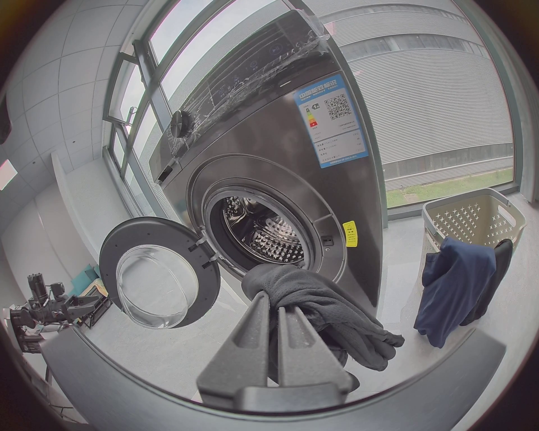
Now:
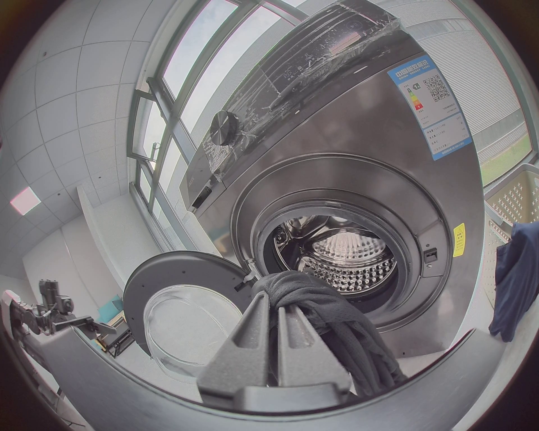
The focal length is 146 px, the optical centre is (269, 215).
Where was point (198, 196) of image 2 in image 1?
[163, 171]
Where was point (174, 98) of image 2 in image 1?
[157, 63]
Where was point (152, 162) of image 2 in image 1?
[128, 126]
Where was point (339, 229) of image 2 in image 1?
hidden
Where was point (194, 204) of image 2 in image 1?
[160, 178]
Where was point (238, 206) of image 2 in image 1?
[191, 184]
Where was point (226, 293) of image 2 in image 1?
[182, 253]
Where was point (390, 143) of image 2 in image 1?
[288, 152]
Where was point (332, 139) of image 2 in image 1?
[248, 145]
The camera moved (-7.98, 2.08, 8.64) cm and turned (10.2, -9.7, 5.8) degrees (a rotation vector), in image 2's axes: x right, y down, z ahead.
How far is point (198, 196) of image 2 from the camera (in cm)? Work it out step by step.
Same point in image 1: (163, 171)
Lens distortion: too large to triangulate
Estimated depth ~ 34.1 cm
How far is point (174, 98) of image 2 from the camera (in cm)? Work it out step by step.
Same point in image 1: (157, 63)
Lens distortion: too large to triangulate
Estimated depth ~ 122.4 cm
